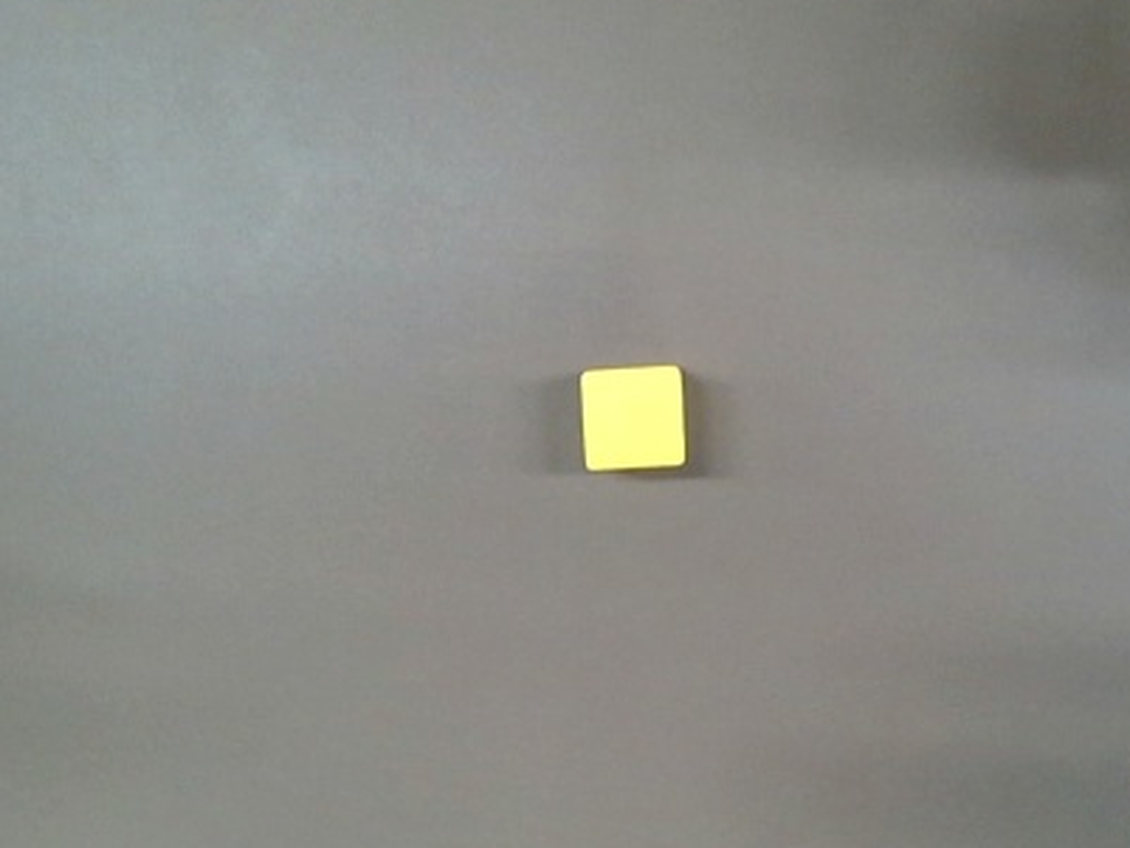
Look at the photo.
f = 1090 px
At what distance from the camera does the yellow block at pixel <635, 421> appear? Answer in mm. 552 millimeters from the camera.
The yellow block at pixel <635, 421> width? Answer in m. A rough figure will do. I'd say 0.05 meters.
